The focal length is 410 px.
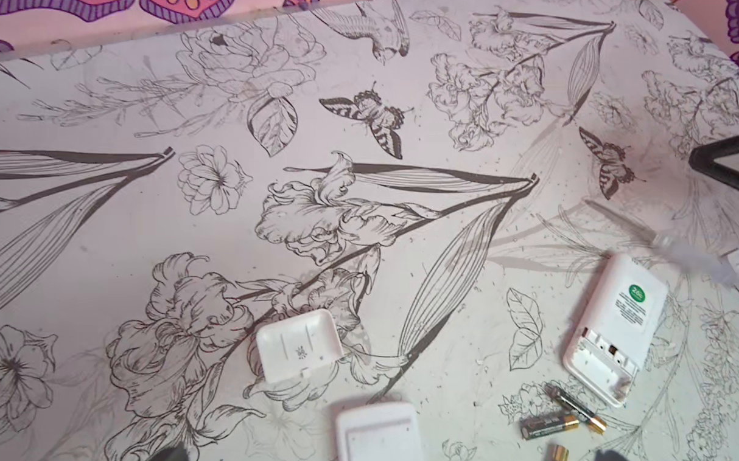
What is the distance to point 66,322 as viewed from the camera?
0.28m

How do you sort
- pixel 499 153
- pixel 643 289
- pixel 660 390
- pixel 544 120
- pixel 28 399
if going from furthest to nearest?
pixel 544 120 → pixel 499 153 → pixel 643 289 → pixel 660 390 → pixel 28 399

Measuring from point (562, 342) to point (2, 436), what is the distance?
1.263 ft

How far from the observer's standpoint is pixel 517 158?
42.4cm

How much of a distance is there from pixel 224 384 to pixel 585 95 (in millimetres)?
491

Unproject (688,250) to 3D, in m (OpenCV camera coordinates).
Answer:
(0.331, 0.019, 0.409)

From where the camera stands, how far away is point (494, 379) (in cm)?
30.9

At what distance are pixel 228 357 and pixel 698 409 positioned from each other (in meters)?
0.38

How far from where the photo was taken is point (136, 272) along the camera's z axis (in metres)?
0.30

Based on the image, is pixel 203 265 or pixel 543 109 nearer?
pixel 203 265

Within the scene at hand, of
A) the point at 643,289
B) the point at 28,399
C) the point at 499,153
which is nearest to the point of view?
the point at 28,399

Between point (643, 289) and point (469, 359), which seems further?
point (643, 289)

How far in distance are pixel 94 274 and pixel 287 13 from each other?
0.32 metres

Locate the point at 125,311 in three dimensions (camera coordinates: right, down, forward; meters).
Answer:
(-0.166, 0.052, 0.287)

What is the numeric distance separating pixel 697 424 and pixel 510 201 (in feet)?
0.76

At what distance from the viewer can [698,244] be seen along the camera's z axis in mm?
414

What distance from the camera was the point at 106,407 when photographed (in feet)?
0.85

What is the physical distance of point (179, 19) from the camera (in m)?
0.45

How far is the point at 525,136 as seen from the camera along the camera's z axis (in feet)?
1.45

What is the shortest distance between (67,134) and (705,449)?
1.848 ft

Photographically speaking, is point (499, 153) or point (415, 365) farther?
point (499, 153)

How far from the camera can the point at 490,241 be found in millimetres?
368

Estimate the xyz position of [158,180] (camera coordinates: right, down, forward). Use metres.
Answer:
(-0.168, -0.037, 0.338)
